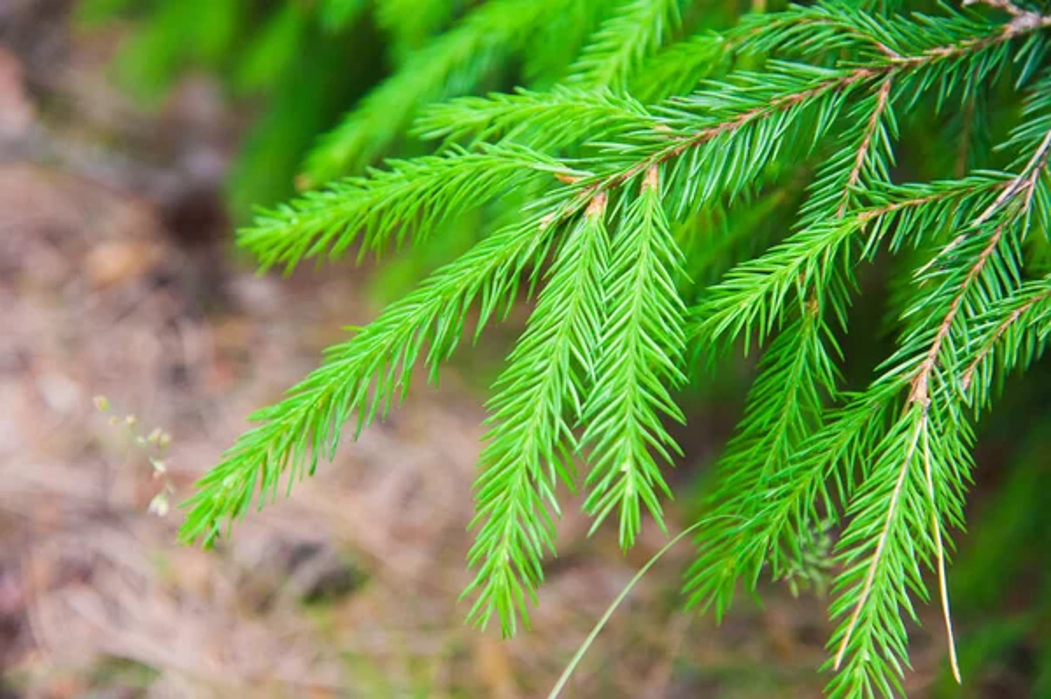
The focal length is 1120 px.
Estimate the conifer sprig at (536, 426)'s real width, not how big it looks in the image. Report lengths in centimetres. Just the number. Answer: 1.9
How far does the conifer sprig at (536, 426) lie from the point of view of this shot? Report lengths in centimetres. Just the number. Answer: 24.9
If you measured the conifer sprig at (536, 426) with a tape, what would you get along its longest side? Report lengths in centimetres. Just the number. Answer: 10.0
